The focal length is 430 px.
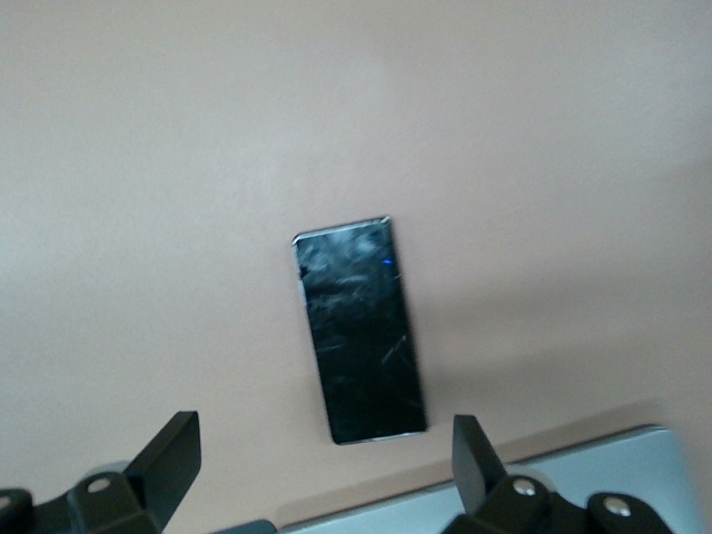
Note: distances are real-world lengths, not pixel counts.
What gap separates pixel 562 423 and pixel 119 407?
13.09 inches

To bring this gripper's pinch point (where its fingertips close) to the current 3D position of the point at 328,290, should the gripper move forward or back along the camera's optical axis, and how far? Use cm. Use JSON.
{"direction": "forward", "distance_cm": 14.3}

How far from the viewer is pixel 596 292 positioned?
0.303m

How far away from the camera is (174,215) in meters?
0.318

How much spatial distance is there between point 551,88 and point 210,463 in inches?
14.58

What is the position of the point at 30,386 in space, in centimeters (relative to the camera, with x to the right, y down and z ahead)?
(-25.6, 9.2, 33.3)

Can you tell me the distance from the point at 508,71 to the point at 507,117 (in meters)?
0.031

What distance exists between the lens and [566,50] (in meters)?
0.294

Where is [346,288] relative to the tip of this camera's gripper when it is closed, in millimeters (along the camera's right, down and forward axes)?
(2, -46, 142)

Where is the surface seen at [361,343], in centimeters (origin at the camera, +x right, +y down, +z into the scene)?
(0.2, 5.3, 30.8)

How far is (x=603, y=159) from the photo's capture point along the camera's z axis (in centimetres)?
29.7

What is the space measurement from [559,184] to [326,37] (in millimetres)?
194

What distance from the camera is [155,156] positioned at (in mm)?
316

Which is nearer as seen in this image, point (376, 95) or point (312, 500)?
point (376, 95)

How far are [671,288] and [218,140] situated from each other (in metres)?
0.339

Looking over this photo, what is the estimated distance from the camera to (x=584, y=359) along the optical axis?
0.306 m

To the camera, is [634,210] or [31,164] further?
[31,164]

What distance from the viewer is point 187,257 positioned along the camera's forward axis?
0.319 m

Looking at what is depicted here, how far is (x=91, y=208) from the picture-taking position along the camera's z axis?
1.054ft

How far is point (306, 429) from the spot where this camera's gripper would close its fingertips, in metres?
0.172

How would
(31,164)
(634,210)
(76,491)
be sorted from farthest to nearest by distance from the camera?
(31,164) > (634,210) > (76,491)

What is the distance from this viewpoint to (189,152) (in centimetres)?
31.4

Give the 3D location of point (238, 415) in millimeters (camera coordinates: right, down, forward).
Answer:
(-91, 111, 324)

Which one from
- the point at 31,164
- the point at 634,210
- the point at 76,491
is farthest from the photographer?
the point at 31,164

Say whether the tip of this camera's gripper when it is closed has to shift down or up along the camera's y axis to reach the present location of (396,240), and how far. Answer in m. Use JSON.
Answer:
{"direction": "up", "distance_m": 0.080}

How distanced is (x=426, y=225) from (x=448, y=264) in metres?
0.032

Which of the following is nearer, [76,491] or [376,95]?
[76,491]
